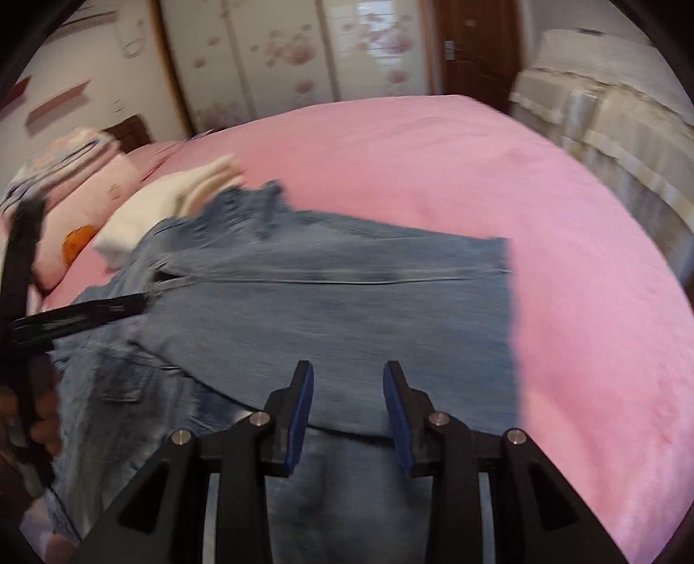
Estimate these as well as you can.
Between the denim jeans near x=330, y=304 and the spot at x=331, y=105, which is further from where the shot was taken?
The spot at x=331, y=105, it's more distant.
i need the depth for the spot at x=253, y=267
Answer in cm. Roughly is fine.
The depth is 27 cm.
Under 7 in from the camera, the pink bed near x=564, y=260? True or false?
false
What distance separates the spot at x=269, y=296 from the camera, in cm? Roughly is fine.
Estimated at 25 cm.
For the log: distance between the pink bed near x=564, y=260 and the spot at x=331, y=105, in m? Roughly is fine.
Best guess: 1.30 m.
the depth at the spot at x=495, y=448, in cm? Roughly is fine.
Approximately 6 cm.
